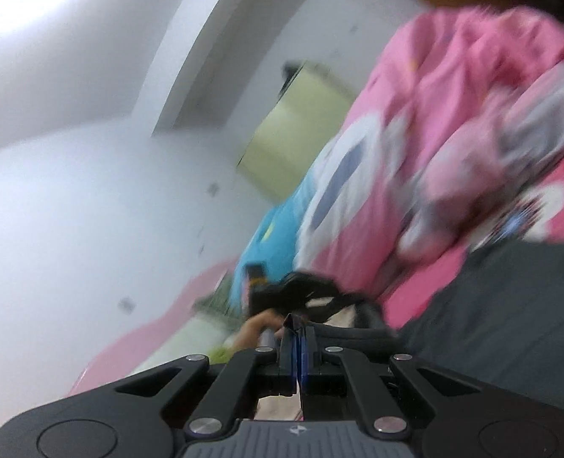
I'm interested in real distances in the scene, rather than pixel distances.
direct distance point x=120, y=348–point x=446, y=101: 1502 mm
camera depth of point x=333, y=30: 2295 mm
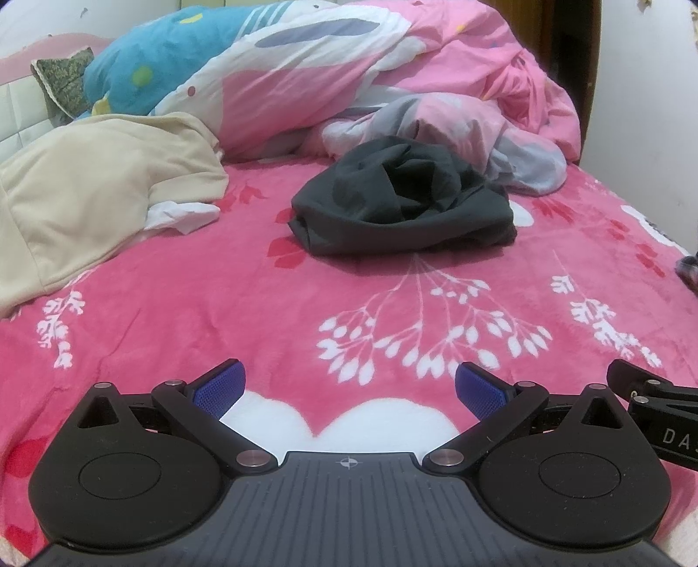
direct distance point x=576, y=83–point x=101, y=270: 2614 mm
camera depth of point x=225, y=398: 118 mm
